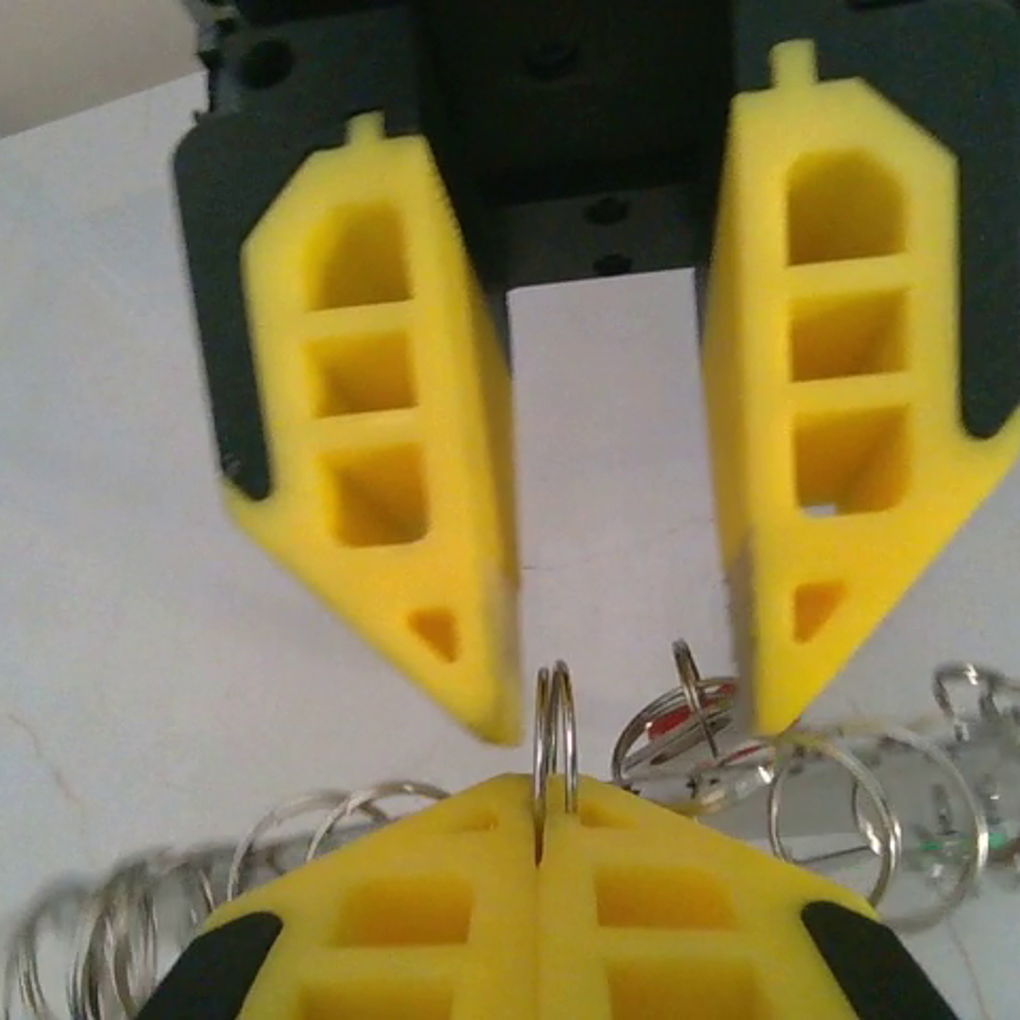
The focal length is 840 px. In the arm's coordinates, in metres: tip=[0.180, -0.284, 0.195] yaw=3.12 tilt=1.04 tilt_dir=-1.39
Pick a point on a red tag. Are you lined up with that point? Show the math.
Red tag: pixel (661, 729)
Going straight down, the gripper lands at: (749, 943)
Gap right in the image ≈ -0.019 m
Gap up in the image ≈ 0.063 m
Image right, in the arm's axes = (cos(yaw), sin(yaw)) = (cos(3.12), sin(3.12)) = (-1.000, 0.022)
Image up, in the arm's axes = (-sin(yaw), cos(yaw)) = (-0.022, -1.000)
Move = gap right × image right + gap up × image up = -0.019 × (-1.000, 0.022) + 0.063 × (-0.022, -1.000) = (0.018, -0.063) m
New position = tip + move = (0.180, -0.284) + (0.018, -0.063) = (0.198, -0.347) m
Distance to move = √(0.018² + (-0.063)²) = 0.066 m
Lined up (within 0.02 m)? 0.066 ≥ 0.02, so no
